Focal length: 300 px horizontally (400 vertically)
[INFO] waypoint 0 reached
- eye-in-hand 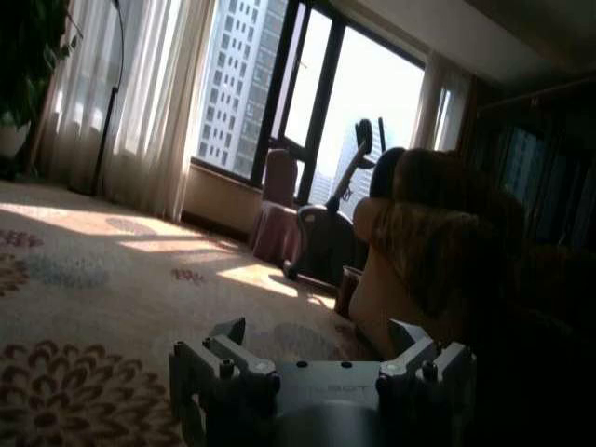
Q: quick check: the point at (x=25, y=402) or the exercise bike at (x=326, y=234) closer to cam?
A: point at (x=25, y=402)
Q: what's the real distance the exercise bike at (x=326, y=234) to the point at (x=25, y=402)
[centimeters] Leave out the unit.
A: 228
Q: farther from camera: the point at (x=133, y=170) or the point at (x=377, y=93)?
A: point at (x=377, y=93)
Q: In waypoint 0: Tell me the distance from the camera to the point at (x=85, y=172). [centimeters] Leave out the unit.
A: 292
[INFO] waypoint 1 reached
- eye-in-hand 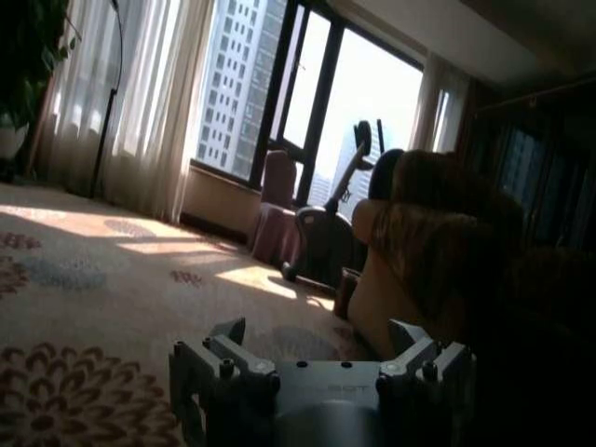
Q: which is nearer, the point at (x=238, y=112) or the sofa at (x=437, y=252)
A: sofa at (x=437, y=252)
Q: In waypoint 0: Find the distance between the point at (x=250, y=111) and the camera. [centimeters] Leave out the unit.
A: 348
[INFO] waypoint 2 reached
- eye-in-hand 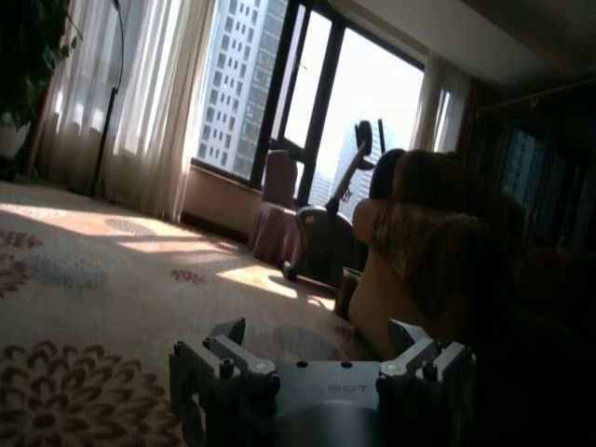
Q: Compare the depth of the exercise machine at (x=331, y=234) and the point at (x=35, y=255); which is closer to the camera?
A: point at (x=35, y=255)
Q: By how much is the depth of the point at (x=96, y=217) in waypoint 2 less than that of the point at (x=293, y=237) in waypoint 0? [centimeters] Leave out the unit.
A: 81
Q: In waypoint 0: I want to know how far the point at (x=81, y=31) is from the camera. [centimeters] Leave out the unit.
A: 283
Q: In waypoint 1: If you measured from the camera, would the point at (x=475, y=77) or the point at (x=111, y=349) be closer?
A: point at (x=111, y=349)
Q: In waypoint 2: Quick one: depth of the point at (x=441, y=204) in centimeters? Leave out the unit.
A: 169
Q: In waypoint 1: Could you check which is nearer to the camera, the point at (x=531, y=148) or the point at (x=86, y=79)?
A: point at (x=86, y=79)
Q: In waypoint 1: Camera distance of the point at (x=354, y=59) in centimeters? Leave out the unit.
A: 373
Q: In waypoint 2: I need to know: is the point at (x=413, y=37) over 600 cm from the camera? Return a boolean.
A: false
